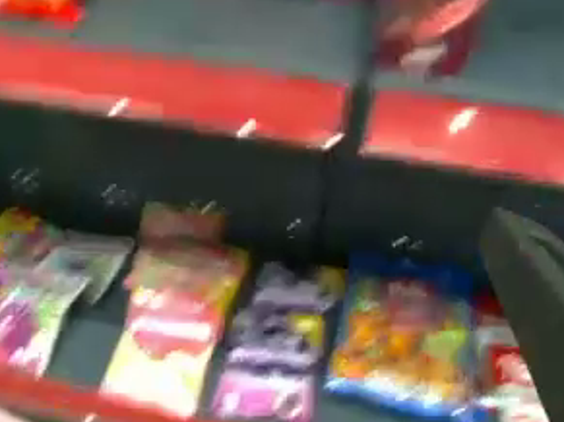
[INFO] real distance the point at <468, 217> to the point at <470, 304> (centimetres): 10.9
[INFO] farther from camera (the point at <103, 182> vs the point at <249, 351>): point at <103, 182>
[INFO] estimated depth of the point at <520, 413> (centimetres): 71.5
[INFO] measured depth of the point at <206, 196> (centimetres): 87.1
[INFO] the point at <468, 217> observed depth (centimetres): 82.4
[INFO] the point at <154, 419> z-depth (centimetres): 68.2
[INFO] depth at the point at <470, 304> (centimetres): 82.7
